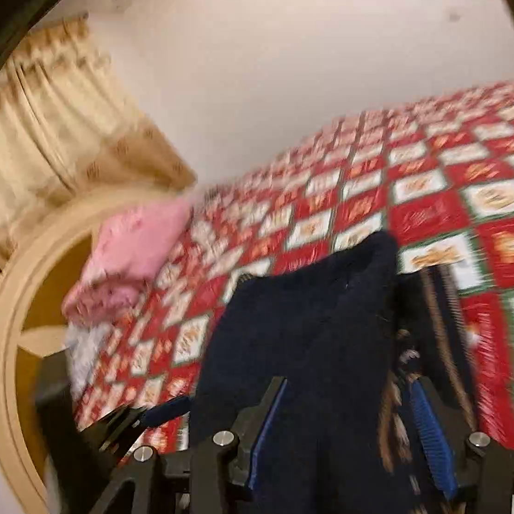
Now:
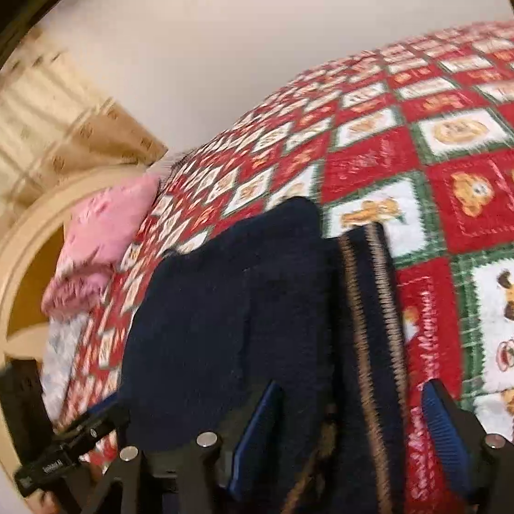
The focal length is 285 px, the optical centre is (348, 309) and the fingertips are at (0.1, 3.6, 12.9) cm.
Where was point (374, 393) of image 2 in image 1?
[447, 382]
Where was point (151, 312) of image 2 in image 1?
[235, 325]
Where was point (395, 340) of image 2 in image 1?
[467, 343]
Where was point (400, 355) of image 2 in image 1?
[471, 352]
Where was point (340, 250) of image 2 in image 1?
[421, 282]
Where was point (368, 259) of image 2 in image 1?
[442, 290]
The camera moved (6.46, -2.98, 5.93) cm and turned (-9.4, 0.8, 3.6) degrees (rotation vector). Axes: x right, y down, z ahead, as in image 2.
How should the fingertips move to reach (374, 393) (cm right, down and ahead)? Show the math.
Same point in image 1: (447, 382)
Lens distortion: too large to triangulate
Estimated depth ~ 13.1 cm
Right of the camera = (x - centre x) * depth / focal length = (374 - 348) * 13.1 / 285 = 1.2 cm
Down from the camera = (y - centre y) * depth / focal length = (393 - 309) * 13.1 / 285 = 3.9 cm
Offset = (right, down, depth) - fingertips = (1.2, 3.9, 13.1) - (0.1, 3.6, 12.9) = (1.1, 0.3, 0.2) cm
Would the fingertips close on that exact spot? yes
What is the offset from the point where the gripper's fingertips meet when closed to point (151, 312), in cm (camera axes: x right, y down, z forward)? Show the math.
Same point in image 1: (235, 325)
Lens distortion: too large to triangulate
Estimated depth ~ 21.1 cm
Right of the camera ~ -17.7 cm
Down from the camera ~ 0.2 cm
Offset = (right, down, depth) - fingertips = (-17.7, 0.2, 21.1) - (0.1, 3.6, 12.9) = (-17.8, -3.4, 8.2) cm
Would the fingertips close on that exact spot? no
